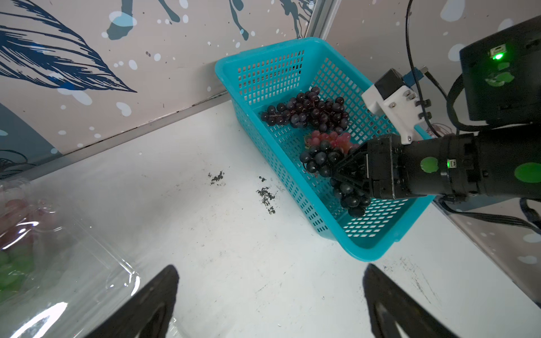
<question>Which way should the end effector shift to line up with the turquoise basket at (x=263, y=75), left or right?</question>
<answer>left</answer>
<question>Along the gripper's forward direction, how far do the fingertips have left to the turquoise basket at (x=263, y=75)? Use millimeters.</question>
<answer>roughly 354 mm</answer>
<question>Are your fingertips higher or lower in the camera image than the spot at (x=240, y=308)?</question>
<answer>higher</answer>
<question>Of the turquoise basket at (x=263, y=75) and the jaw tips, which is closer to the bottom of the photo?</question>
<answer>the jaw tips</answer>
